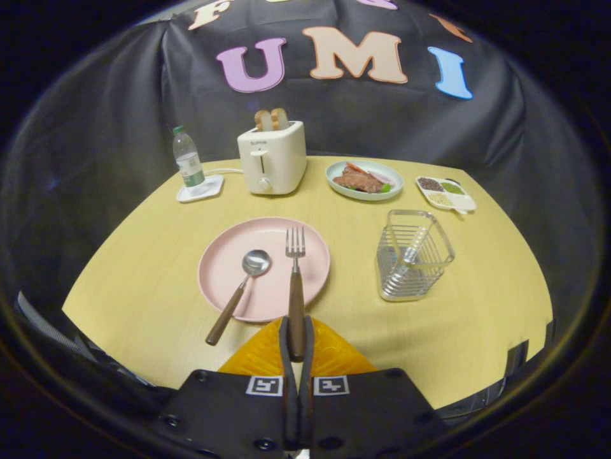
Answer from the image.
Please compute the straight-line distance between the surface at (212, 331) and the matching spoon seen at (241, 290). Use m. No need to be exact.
0.09m
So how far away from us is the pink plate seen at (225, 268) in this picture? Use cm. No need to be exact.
33cm
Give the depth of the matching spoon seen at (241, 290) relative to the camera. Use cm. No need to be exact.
27cm
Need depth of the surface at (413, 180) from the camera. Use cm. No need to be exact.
55cm
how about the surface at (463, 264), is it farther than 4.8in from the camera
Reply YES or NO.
YES
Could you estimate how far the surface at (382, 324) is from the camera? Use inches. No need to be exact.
9in
